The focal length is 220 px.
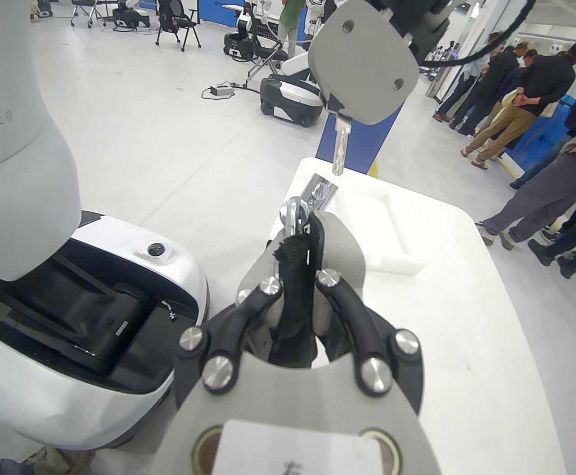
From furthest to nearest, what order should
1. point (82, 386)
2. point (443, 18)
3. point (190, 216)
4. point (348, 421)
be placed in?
point (190, 216), point (82, 386), point (443, 18), point (348, 421)

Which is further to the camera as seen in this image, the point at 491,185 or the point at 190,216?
the point at 491,185

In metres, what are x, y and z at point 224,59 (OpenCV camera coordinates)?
(-1.319, -2.951, 3.637)

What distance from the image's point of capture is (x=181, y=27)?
3.698m

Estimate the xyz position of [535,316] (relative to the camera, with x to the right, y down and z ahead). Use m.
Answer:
(1.574, 0.605, 1.356)

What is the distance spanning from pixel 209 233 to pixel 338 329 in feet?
4.151

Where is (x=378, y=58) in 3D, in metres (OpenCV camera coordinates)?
(0.041, -0.088, 0.109)

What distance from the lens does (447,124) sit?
3899mm

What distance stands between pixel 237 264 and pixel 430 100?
218.90 inches

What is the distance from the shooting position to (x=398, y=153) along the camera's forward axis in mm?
2576

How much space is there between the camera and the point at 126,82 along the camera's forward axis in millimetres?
2332

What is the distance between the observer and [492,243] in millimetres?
1777

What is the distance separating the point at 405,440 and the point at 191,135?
227.2 centimetres

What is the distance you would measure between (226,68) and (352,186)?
397.8 cm

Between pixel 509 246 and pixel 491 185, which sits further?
pixel 491 185

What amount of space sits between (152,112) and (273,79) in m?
1.335

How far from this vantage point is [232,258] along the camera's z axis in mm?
1148

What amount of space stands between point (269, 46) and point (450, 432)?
504.3 cm

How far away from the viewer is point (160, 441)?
60.2 centimetres

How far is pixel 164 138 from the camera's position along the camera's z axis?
178.6 cm

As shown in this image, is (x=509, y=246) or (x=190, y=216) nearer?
(x=190, y=216)

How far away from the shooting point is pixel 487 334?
0.405m

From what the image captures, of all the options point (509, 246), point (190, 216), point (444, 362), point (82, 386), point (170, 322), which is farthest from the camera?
point (509, 246)
